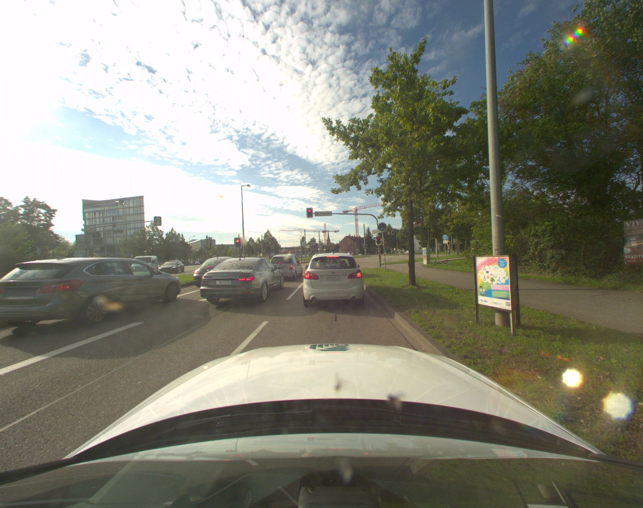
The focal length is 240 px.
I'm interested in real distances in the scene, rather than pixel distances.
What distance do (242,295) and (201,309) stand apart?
1218 mm

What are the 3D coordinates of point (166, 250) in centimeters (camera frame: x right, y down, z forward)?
(-4725, -58, 7103)

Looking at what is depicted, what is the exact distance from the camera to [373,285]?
9.93m

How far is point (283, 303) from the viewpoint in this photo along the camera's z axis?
7624 millimetres

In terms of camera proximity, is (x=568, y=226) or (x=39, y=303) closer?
(x=39, y=303)

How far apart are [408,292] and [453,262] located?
1681cm

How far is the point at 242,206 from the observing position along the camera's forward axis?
91.2ft

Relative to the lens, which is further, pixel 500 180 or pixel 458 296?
pixel 458 296

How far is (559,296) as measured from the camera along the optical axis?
613cm

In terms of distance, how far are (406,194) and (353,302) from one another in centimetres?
367

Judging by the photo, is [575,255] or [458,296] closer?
[458,296]

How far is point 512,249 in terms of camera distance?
11.9 m

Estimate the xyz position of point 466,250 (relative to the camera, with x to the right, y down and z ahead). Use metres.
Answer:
(10.26, -0.17, 17.54)

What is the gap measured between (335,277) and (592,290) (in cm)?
685

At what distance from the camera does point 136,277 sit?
6866 mm

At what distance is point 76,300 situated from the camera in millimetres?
5184

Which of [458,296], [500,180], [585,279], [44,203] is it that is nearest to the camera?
[500,180]

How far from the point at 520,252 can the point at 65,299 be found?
14938 millimetres

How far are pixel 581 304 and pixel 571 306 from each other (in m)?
0.35

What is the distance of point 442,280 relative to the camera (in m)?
10.5

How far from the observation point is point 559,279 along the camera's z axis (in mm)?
8021

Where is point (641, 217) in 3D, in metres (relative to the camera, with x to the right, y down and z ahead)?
(8.27, -0.91, 6.30)

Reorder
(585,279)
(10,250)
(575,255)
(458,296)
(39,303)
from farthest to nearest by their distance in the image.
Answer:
1. (10,250)
2. (575,255)
3. (585,279)
4. (458,296)
5. (39,303)
